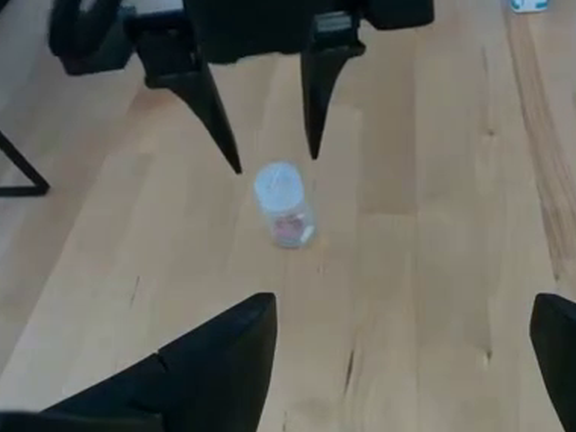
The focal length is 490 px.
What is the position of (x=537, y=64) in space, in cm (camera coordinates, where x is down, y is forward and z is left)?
(-14.7, 44.9, -24.0)

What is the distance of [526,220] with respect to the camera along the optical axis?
0.35 m

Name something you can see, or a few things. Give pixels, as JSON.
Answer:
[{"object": "small clear bottle", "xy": [281, 202]}]

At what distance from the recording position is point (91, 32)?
0.802 feet

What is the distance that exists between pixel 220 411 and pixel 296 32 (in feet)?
0.56

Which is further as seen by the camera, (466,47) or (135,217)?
(466,47)

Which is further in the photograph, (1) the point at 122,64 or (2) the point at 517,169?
(2) the point at 517,169

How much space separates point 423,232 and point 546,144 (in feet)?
0.45

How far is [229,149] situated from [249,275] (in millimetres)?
101

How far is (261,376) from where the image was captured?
0.321 feet

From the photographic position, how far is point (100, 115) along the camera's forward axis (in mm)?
520

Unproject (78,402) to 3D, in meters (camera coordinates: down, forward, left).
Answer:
(0.024, 0.066, 0.027)

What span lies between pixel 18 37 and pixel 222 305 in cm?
48.5

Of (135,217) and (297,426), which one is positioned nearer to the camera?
(297,426)

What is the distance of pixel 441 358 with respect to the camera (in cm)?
29.8

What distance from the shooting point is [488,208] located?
0.36 m

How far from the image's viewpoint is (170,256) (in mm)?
393

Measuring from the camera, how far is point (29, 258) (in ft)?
1.38
